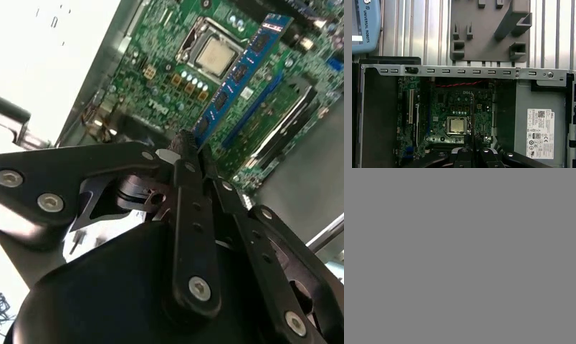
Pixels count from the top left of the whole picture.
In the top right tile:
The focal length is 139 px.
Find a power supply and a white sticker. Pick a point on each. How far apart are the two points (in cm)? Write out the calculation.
Power supply: at (521, 105), depth ≈ 21.4 cm
White sticker: at (541, 133), depth ≈ 21.3 cm
Gap in the image plane ≈ 5.3 cm
Depth gap = 21.4 - 21.3 = 0.1 cm
Total distance = sqrt(gap in the image plane^2 + depth gap^2) = sqrt(5.3^2 + 0.1^2) = 5.3 cm
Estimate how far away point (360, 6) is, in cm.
33.6
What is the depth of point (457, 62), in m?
0.368
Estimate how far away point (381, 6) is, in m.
0.370
